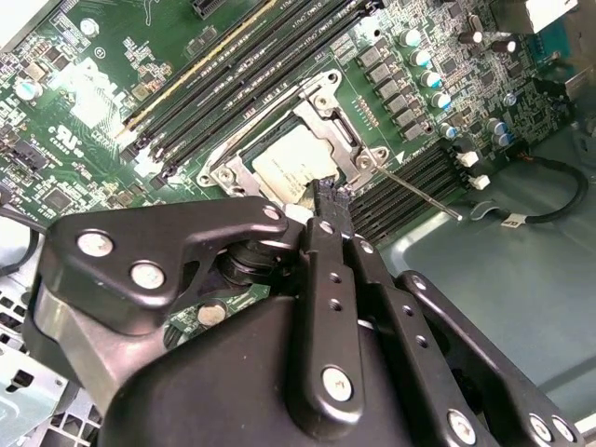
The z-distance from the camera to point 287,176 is 21.9 centimeters.
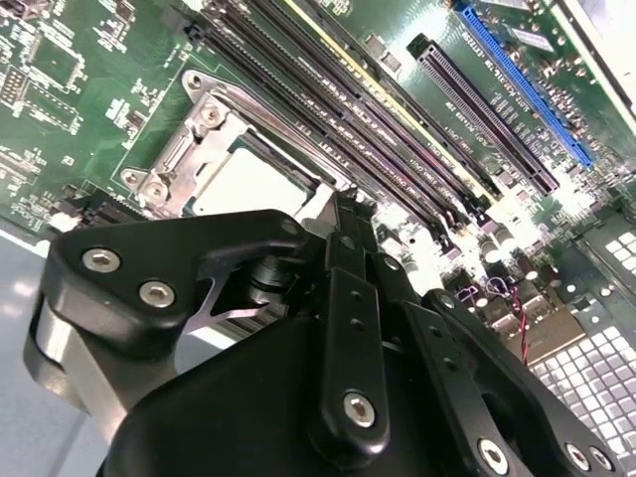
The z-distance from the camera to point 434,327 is 9.4 centimeters.
